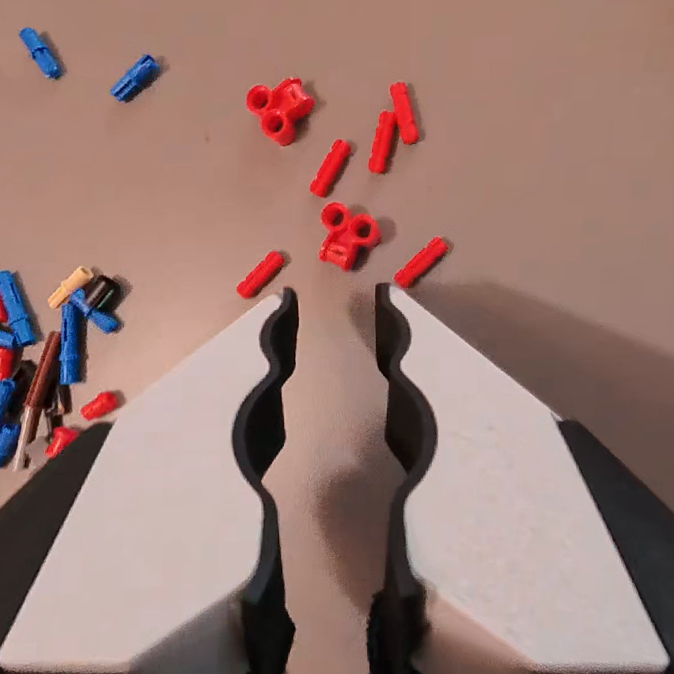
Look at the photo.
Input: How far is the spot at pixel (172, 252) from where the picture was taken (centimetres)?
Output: 18.5
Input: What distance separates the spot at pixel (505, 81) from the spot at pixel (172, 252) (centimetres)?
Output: 10.1
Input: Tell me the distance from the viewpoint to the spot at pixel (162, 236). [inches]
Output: 7.3
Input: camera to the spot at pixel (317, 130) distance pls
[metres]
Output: 0.176
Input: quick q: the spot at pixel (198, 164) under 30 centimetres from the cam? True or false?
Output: true
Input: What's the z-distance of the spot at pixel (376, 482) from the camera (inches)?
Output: 6.6
